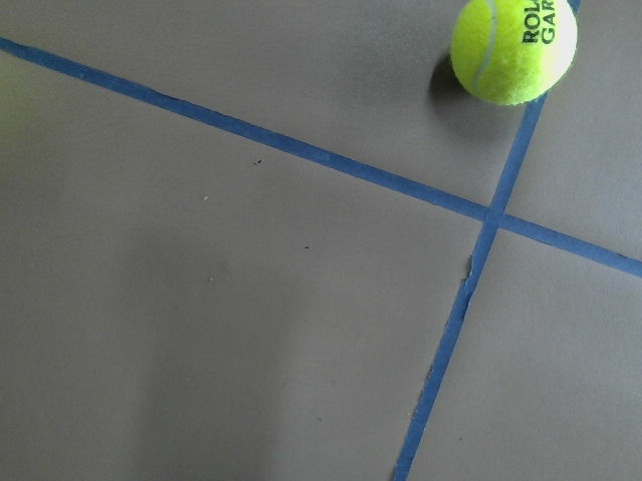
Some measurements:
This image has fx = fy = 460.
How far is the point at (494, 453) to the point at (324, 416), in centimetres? 11.6 centimetres
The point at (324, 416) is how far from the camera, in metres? 0.311 metres
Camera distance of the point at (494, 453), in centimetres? 31.1 centimetres
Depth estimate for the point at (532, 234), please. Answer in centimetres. 30.7 centimetres
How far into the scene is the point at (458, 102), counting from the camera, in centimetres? 30.6 centimetres
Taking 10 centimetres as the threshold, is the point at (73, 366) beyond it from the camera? yep
